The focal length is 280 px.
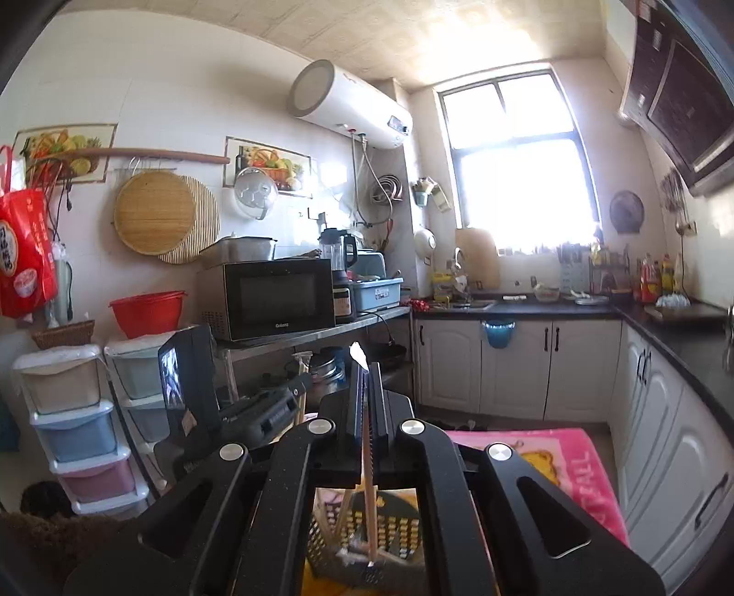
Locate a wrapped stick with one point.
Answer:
(367, 459)

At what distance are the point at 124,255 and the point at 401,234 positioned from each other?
5.688 feet

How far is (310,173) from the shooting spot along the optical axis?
1.590m

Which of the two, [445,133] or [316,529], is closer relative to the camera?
[316,529]

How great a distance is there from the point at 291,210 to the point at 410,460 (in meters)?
1.576

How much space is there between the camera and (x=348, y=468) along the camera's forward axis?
0.218ft

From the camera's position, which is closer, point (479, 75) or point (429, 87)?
point (479, 75)

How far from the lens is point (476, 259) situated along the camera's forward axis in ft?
6.346

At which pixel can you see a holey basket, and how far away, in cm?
[404,532], 27.4 cm

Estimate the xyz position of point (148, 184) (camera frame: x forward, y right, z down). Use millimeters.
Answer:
(833, -893, -486)

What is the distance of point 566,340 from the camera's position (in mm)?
1172

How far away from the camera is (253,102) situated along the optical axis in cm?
122.5

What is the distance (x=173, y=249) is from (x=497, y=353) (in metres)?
1.666

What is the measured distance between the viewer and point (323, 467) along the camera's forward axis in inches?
2.60

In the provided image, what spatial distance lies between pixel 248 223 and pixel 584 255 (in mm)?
2070

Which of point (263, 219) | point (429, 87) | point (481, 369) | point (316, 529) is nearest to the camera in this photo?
point (316, 529)

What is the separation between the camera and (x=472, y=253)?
6.393 feet

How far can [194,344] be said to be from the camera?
172mm

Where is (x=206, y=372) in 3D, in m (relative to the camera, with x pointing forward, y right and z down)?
(0.172, -0.111, 0.050)
